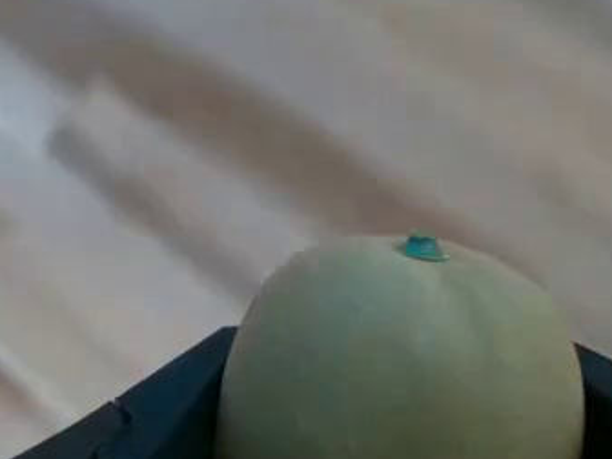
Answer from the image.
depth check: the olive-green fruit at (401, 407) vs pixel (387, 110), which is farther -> The more distant is pixel (387, 110).
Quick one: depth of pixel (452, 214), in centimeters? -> That's 25.5 centimeters.
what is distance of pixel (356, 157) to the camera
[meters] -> Close to 0.266 meters.
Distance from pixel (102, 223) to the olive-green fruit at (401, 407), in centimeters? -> 23.1 centimeters
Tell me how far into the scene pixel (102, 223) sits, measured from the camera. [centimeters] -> 27.3 centimeters.
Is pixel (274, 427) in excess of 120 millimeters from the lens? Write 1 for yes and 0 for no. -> 0
